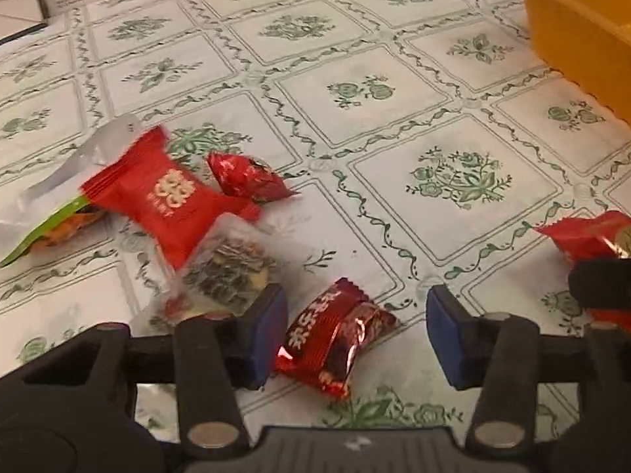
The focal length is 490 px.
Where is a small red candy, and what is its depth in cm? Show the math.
Location: (247, 176)
Edges: (209, 168), (294, 192)
Size in pixels = √((294 − 209)² + (192 − 168)²) = 88 px
Real size ≈ 4.1 cm
Distance = focal length × real size / size in pixels = 490 × 4.1 / 88 = 22.8 cm
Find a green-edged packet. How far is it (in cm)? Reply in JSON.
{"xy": [42, 221], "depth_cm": 18.1}
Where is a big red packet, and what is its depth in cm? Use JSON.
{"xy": [168, 199], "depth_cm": 18.8}
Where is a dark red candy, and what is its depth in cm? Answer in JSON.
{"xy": [339, 337], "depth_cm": 16.1}
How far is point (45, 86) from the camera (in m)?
0.293
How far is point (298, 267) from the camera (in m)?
0.183
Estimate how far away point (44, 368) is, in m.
0.071
